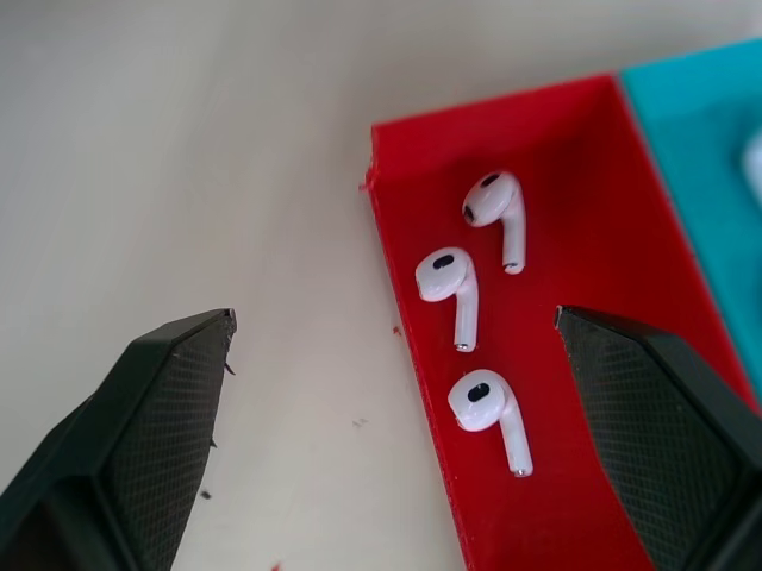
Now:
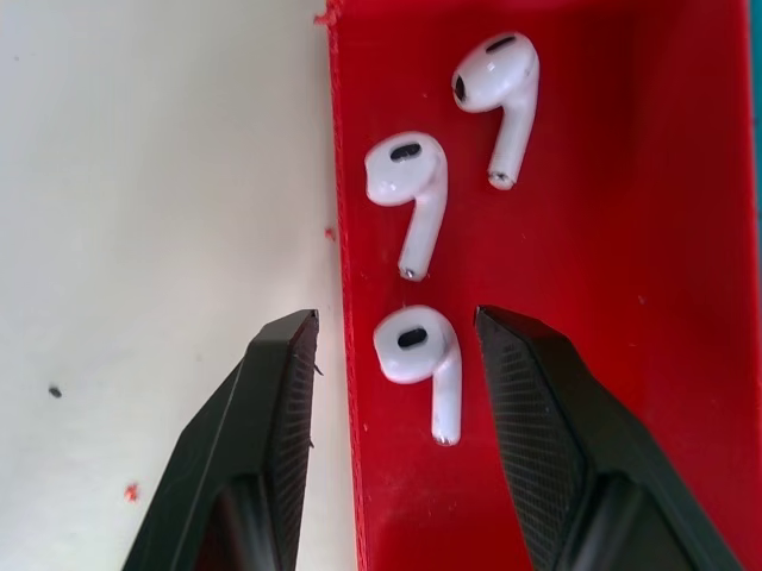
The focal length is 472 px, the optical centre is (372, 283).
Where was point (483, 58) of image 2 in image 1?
[482, 191]
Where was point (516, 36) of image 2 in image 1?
[500, 173]
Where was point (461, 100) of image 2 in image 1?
[471, 220]
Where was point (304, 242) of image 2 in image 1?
[378, 341]
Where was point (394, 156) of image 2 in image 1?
[436, 266]
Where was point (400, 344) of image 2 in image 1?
[470, 399]
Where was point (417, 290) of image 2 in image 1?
[471, 360]
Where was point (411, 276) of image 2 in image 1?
[465, 348]
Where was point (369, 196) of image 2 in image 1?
[423, 297]
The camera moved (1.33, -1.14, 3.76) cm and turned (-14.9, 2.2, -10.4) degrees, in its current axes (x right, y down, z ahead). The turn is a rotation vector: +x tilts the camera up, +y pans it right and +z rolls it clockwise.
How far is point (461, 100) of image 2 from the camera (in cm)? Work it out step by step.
Same point in image 1: (471, 220)
Lens distortion: small
With the camera's turn undone = (471, 220) rotated by (14.9, -2.2, 10.4) degrees = (480, 108)
Parallax in x = 480 − 461 = 19 px
Pixels from centre = 480 − 372 = 108 px
Depth = (focal length × move right − pixels from centre × move ahead) ÷ parallax = (472 × 1.33 − 108 × 3.76) ÷ 19 = (627.76 − 406.08) ÷ 19 = 221.68 ÷ 19 = 11.7 cm
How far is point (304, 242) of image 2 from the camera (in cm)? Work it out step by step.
Same point in image 1: (378, 341)
Lens distortion: small
With the camera's turn undone = (378, 341) rotated by (14.9, -2.2, 10.4) degrees = (360, 217)
Parallax in x = 360 − 304 = 56 px
Pixels from centre = 360 − 372 = -12 px
Depth = (focal length × move right − pixels from centre × move ahead) ÷ parallax = (472 × 1.33 − (-12) × 3.76) ÷ 56 = (627.76 − (-45.12)) ÷ 56 = 672.88 ÷ 56 = 12.0 cm
